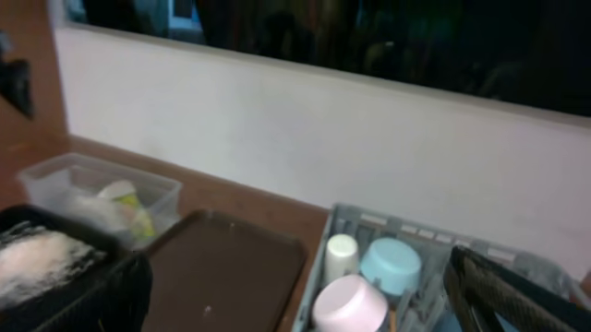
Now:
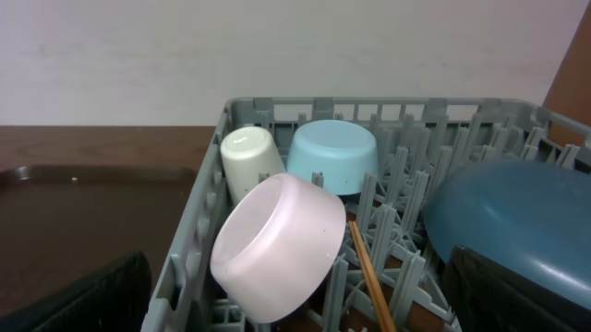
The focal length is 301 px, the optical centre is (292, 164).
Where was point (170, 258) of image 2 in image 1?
[302, 305]
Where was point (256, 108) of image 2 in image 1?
[350, 212]
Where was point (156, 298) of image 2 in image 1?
[298, 320]
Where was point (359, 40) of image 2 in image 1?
[434, 179]
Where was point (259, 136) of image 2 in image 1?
[350, 244]
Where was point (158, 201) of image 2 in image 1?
[278, 256]
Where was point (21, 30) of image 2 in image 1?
[224, 124]
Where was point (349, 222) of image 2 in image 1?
[390, 312]
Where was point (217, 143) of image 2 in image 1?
[325, 239]
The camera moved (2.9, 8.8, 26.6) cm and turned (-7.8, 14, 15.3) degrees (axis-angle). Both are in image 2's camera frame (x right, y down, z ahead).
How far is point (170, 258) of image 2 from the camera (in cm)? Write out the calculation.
Match in image 1: (302, 305)
Lens distortion: small
Without the rotation = (302, 305) rotated by (7.8, -14, -15.3) degrees = (260, 261)
Disparity in x = 260 - 170 = 90 px
Pixels from centre = 260 - 292 = -32 px
Depth = (focal length × move right - pixels from centre × move ahead) / disparity = (301 × 2.9 - (-32) × 26.6) / 90 = (872.9 - (-851.2)) / 90 = 1724.1 / 90 = 19.2 cm
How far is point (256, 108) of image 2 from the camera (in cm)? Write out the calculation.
Match in image 1: (350, 212)
Lens distortion: small
Without the rotation = (350, 212) rotated by (7.8, -14, -15.3) degrees = (281, 164)
Disparity in y = 164 - 108 = 56 px
Pixels from centre = 164 - 164 = 0 px
Depth = (focal length × move down - pixels from centre × move ahead) / disparity = (301 × 8.8 - 0 × 26.6) / 56 = (2648.8 - 0) / 56 = 2648.8 / 56 = 47.3 cm
